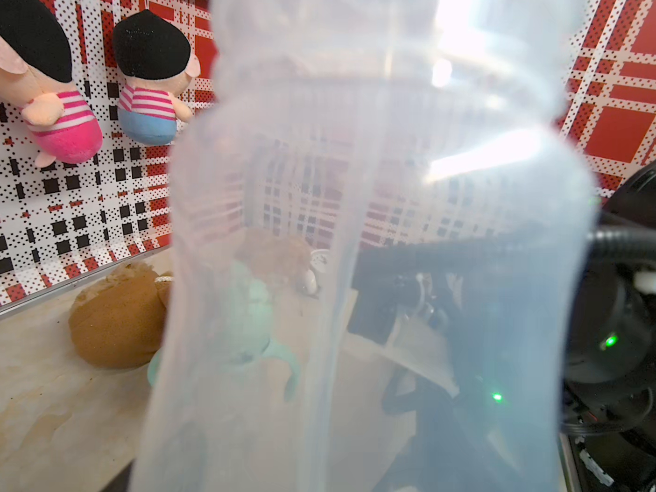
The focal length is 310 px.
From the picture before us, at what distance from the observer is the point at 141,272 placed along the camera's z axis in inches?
15.39

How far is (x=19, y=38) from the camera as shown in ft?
1.07

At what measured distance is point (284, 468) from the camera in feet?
0.23

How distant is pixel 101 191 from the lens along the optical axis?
0.56 metres

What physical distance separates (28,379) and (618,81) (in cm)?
89.5

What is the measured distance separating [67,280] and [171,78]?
14.45 inches

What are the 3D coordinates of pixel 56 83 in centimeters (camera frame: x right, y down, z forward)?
(-32.0, -17.9, 36.6)

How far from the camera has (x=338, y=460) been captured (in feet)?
0.34

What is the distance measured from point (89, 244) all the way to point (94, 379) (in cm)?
30.1

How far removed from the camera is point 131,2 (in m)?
0.50

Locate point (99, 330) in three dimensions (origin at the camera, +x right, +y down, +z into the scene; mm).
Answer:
(-260, 90, 351)

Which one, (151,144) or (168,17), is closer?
(151,144)

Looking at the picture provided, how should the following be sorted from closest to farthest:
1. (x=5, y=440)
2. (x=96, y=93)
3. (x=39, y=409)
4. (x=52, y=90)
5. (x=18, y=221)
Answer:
(x=5, y=440) → (x=39, y=409) → (x=52, y=90) → (x=18, y=221) → (x=96, y=93)

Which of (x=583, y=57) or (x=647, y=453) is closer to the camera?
(x=647, y=453)

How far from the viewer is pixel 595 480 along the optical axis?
1.130 ft

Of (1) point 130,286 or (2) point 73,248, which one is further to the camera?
(2) point 73,248

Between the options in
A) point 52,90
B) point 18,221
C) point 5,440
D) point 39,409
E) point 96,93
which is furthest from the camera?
point 96,93

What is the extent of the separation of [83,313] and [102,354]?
5.0cm

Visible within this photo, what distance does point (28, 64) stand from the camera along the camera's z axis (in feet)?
1.10

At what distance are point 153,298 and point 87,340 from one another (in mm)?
79

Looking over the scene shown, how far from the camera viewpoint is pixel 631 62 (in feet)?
1.60

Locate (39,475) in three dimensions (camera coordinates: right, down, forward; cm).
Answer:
(-26.1, 19.4, 27.6)

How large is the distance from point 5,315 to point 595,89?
37.53 inches
